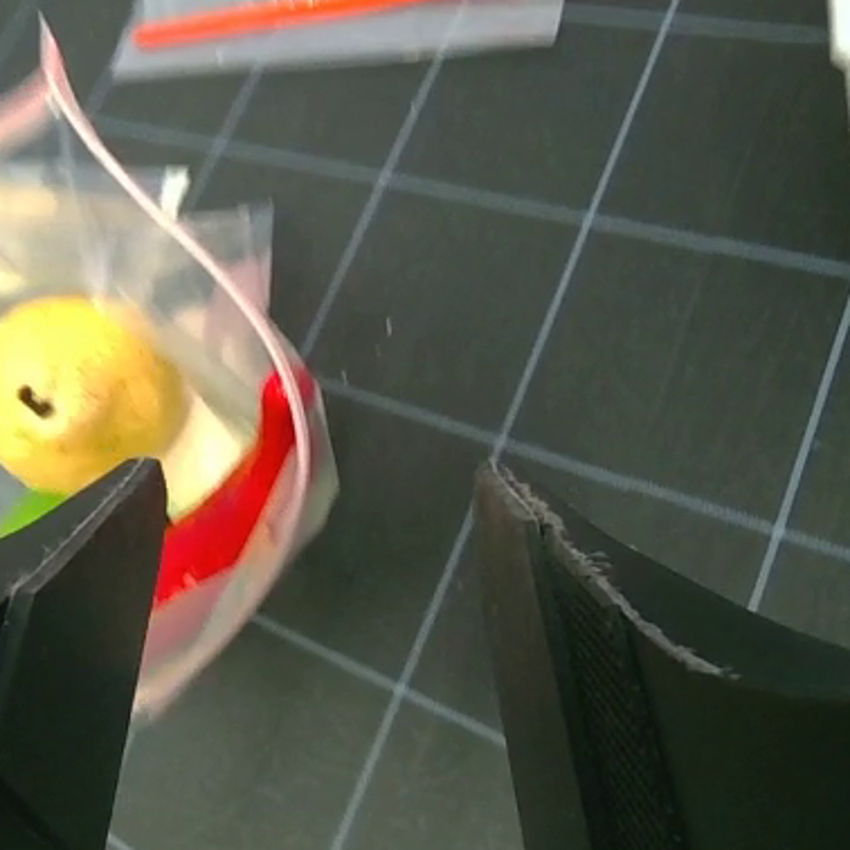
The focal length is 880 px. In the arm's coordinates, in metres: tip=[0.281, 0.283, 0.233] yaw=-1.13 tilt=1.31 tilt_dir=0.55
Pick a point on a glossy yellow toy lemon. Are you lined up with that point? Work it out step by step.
Glossy yellow toy lemon: at (75, 392)
Where the gripper would land if lowered vertically: (538, 642)
Offset right in the picture ~ -0.150 m
Offset up in the picture ~ 0.085 m
Picture right, in the arm's axes = (cos(yaw), sin(yaw)) = (cos(-1.13), sin(-1.13)) = (0.427, -0.904)
Picture up, in the arm's axes = (-sin(yaw), cos(yaw)) = (0.904, 0.427)
Move = offset right * picture right + offset up * picture up = -0.150 * (0.427, -0.904) + 0.085 * (0.904, 0.427) = (0.013, 0.172) m
Goal = tip + move = (0.281, 0.283) + (0.013, 0.172) = (0.294, 0.455) m
Length of the move = sqrt(0.013**2 + 0.172**2) = 0.172 m
Lined up (within 0.02 m)? 0.172 >= 0.02, so no
